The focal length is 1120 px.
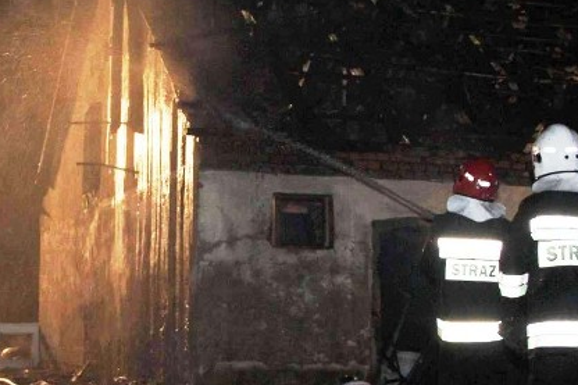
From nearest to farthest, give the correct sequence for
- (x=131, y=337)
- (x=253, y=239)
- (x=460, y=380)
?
(x=460, y=380), (x=253, y=239), (x=131, y=337)

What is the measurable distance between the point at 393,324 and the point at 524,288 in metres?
6.70

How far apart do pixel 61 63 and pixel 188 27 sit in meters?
6.33

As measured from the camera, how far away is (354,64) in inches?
492

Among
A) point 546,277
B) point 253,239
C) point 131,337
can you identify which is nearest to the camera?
point 546,277

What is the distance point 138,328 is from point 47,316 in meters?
6.71

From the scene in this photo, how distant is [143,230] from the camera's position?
44.6ft

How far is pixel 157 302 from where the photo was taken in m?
12.7

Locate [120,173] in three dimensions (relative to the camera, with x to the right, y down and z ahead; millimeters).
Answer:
(-2294, -267, 15064)

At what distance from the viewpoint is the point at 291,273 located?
11586 mm

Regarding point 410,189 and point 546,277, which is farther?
point 410,189

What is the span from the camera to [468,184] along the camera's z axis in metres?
7.67

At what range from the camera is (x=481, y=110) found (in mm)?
12714

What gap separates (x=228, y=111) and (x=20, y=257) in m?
20.3

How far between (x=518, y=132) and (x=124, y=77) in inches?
208

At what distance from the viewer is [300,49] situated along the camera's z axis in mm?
12552

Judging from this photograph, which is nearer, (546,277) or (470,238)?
(546,277)

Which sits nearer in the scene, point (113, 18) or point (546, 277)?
point (546, 277)

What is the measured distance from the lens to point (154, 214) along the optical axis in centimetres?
1309

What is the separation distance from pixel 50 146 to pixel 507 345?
46.9 feet

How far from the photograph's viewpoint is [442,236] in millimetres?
7620

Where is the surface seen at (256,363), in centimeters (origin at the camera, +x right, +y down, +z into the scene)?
(-33, 175, 1138)

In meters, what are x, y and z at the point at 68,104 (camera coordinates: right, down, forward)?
(-3.77, -1.51, 18.94)
